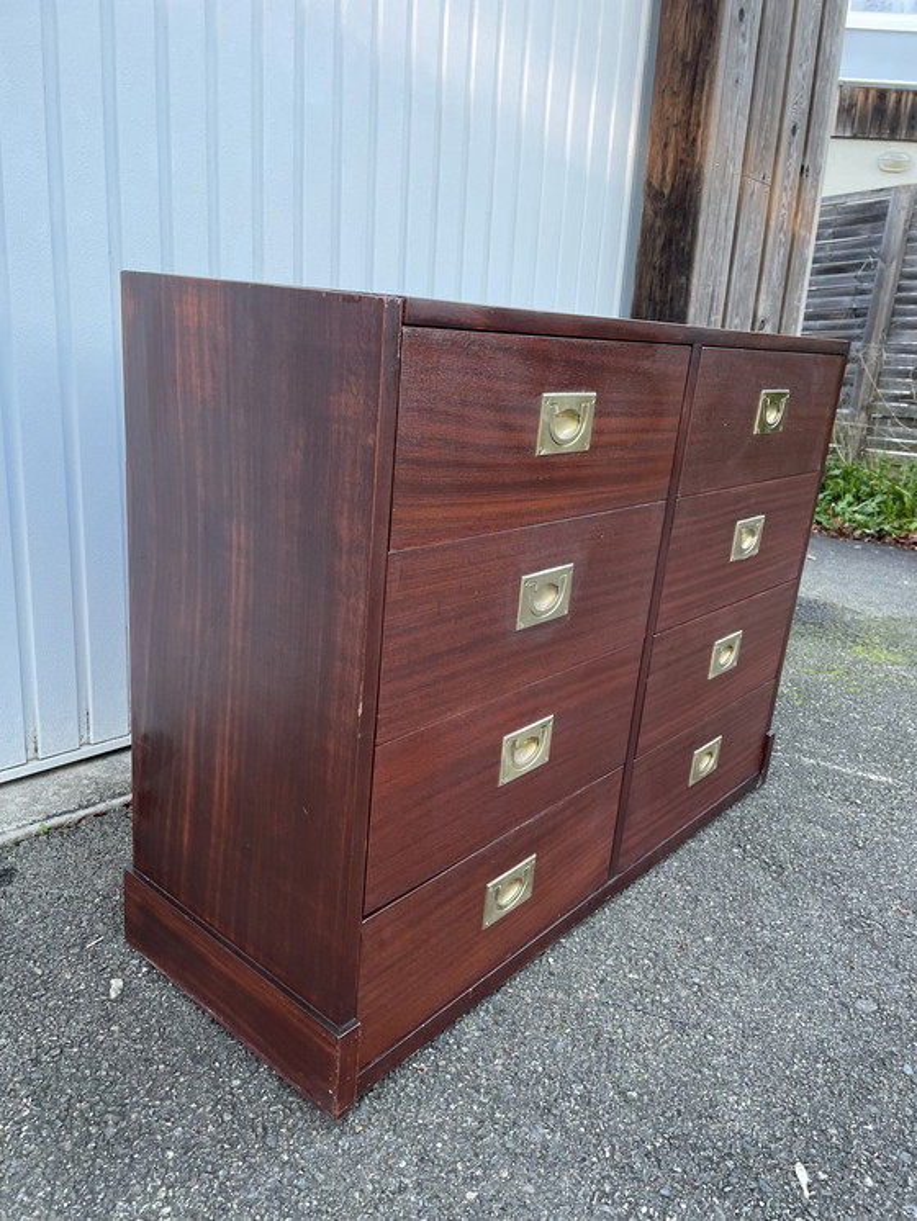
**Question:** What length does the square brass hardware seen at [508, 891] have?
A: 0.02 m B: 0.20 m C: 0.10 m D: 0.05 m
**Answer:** C

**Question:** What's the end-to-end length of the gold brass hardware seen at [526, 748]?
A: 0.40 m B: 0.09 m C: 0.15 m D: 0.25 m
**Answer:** B

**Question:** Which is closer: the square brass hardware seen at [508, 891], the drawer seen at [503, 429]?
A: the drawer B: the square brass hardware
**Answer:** A

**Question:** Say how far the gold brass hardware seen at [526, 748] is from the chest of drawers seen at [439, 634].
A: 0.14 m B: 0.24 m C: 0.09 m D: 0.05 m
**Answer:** B

